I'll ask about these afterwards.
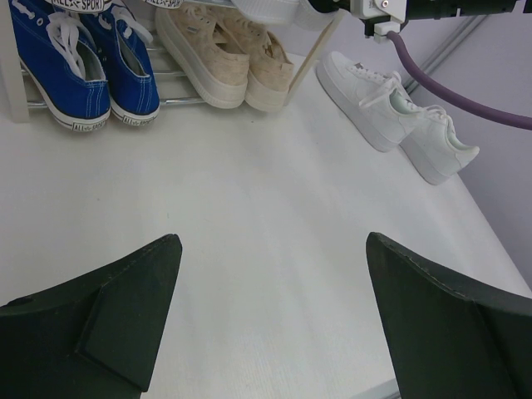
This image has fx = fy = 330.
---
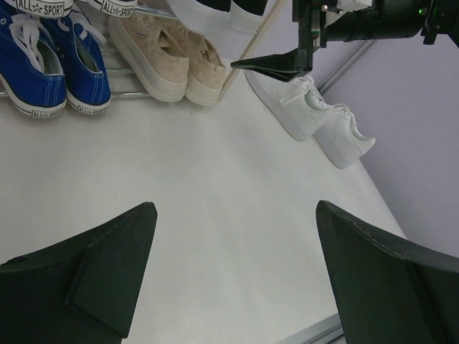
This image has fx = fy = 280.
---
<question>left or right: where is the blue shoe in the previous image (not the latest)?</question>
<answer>left</answer>
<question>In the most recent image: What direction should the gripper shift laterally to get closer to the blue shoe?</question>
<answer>left</answer>
